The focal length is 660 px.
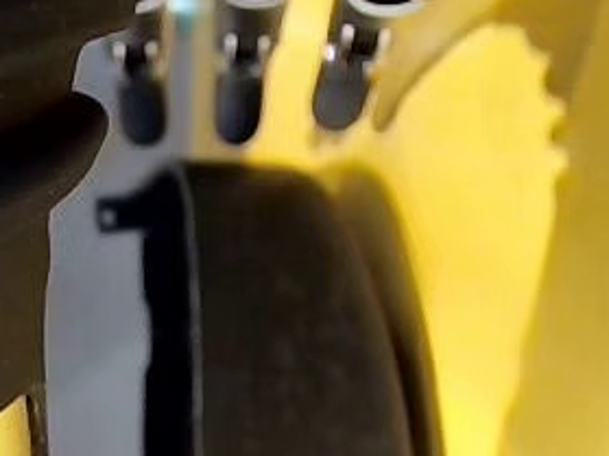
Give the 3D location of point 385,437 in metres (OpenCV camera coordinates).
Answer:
(0.024, 0.066, 0.220)

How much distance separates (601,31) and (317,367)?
0.12 m

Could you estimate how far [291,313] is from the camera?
0.710 feet

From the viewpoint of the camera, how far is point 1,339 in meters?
0.07

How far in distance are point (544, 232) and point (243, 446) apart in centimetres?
10.0

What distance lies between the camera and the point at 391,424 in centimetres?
22.2

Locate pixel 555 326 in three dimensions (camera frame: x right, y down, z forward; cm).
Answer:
(6.0, 2.4, 18.2)

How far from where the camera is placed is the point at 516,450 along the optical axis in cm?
19.7

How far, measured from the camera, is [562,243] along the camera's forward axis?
178mm

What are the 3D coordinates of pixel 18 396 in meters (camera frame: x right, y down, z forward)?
(-0.035, 0.021, 0.077)

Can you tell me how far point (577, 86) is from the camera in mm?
171

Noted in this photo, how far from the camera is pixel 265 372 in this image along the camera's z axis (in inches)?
8.13

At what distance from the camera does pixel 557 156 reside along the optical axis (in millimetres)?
178

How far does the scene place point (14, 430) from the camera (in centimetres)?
8.0
